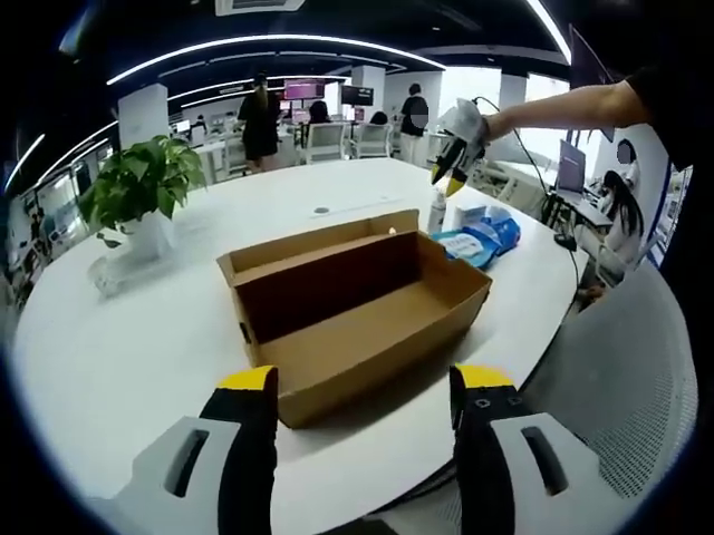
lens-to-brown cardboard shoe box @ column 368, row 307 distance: 35 centimetres
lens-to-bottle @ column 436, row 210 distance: 48 centimetres
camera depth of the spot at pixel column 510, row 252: 51 centimetres
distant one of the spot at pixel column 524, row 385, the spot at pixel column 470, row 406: The spot at pixel column 524, row 385
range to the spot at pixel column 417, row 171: 108 centimetres
